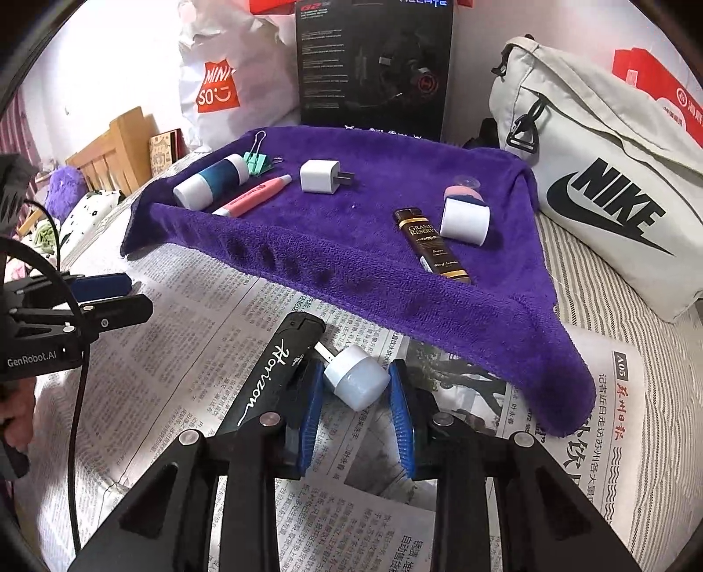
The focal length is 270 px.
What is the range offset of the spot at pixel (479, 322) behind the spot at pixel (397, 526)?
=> about 3.2 centimeters
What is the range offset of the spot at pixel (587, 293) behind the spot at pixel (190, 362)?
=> about 3.2 centimeters
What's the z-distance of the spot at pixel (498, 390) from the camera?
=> about 11.6 centimeters
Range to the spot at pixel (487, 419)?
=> about 10.8 centimeters
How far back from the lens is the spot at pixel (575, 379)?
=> about 8.8 centimeters
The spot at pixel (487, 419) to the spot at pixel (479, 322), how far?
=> about 4.7 centimeters
